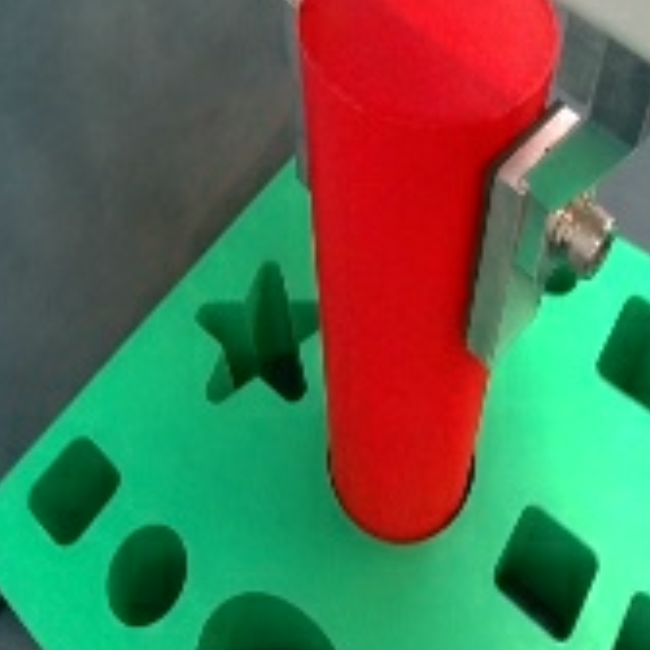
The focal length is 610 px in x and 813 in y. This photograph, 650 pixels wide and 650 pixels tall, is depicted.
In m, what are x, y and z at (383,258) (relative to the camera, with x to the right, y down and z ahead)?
(0.012, -0.010, 0.128)

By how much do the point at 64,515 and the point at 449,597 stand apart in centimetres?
14.8

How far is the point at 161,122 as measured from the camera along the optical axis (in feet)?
0.952

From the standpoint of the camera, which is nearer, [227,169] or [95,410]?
[95,410]

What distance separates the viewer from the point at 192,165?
29.8 centimetres

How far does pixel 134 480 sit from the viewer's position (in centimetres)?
22.1

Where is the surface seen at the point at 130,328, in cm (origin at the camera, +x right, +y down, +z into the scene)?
(-8.6, 0.2, 27.9)

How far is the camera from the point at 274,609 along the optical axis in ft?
0.669

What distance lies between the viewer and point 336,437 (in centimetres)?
18.9

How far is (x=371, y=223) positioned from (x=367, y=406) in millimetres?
50

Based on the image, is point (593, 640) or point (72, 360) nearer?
point (593, 640)

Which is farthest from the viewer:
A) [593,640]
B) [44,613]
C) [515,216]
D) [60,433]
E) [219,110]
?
[219,110]

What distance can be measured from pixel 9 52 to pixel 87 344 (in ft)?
0.307

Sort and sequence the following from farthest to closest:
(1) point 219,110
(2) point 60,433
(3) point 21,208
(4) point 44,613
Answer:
(1) point 219,110 → (3) point 21,208 → (2) point 60,433 → (4) point 44,613

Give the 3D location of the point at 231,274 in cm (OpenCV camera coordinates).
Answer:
(-3.9, -1.6, 26.3)

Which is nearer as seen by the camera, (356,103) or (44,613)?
(356,103)

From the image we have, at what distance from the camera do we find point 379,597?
0.632 feet

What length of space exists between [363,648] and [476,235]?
0.361 feet

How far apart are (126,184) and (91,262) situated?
0.101 ft

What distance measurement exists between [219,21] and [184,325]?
125 millimetres

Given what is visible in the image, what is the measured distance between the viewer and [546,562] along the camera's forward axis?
0.215 m

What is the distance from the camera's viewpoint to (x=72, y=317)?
266 mm

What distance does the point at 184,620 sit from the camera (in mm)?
195
